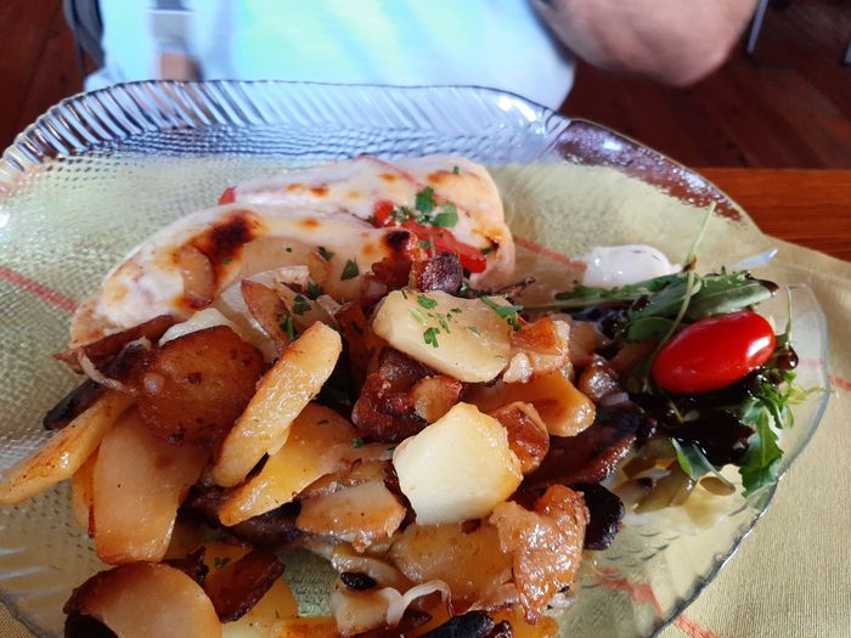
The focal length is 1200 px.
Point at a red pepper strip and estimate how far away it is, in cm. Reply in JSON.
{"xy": [435, 237], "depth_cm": 41.4}
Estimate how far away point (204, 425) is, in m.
0.326
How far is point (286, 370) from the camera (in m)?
0.315
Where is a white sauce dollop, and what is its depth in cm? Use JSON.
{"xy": [625, 265], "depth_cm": 44.2}
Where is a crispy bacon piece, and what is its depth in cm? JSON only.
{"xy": [542, 545], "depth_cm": 31.2}
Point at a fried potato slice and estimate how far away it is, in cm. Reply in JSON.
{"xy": [277, 402], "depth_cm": 31.5}
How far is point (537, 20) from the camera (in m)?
0.555
